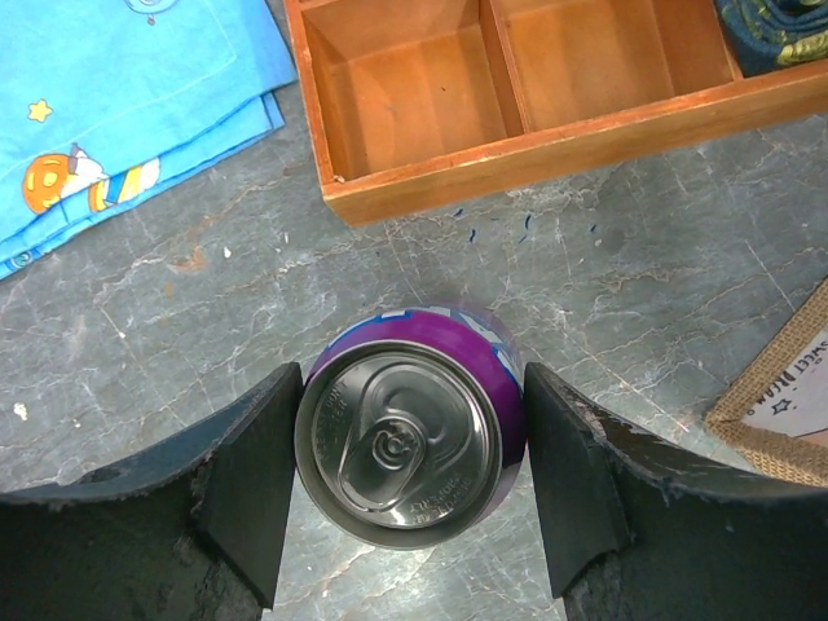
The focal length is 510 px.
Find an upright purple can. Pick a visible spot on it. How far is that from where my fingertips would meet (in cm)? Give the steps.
Where the fingertips would meet: at (413, 374), depth: about 14.9 cm
Upright purple can: at (412, 441), depth: about 12.4 cm
Forward = object depth - fingertip depth = 12.4 - 14.9 = -2.5 cm
Right of the fingertips: about 0.0 cm
Down from the fingertips: about 1.3 cm
Total distance = sqrt(forward^2 + right^2 + down^2) = sqrt((-2.5)^2 + 0.0^2 + 1.3^2) = 2.8 cm
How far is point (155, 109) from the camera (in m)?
0.267
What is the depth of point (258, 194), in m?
0.265
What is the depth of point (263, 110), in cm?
26.4
